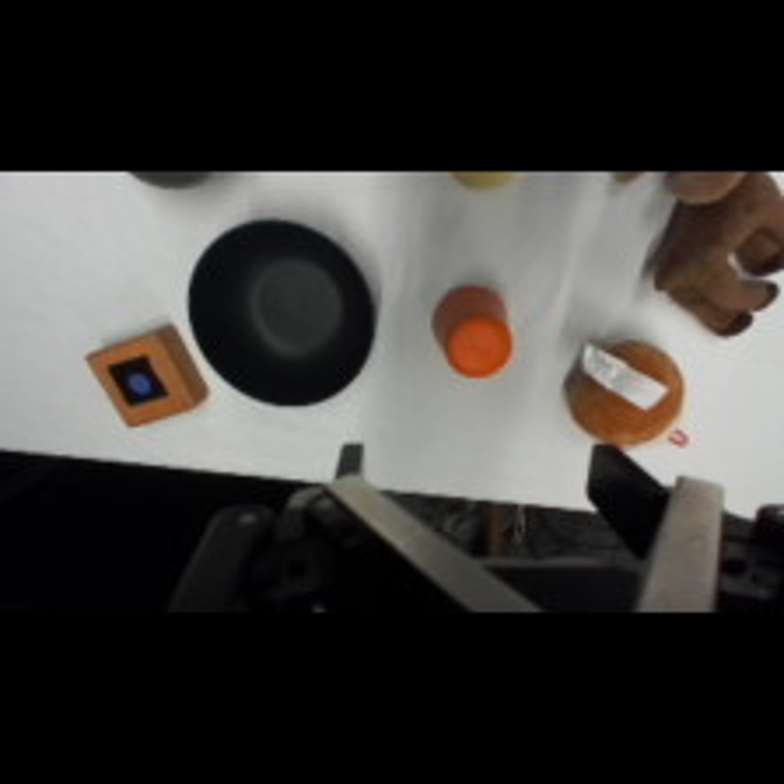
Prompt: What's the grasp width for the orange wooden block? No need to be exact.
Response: 9 centimeters

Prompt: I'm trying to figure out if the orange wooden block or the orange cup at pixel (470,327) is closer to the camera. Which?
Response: the orange cup

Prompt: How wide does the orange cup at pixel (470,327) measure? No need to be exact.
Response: 6 centimeters

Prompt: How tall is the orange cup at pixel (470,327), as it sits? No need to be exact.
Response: 8 centimeters

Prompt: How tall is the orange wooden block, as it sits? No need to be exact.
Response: 4 centimeters

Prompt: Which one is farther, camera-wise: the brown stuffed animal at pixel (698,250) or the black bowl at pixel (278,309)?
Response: the black bowl

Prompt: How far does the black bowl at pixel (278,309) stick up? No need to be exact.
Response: 5 centimeters

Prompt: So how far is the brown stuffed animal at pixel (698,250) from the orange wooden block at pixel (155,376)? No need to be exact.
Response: 53 centimeters

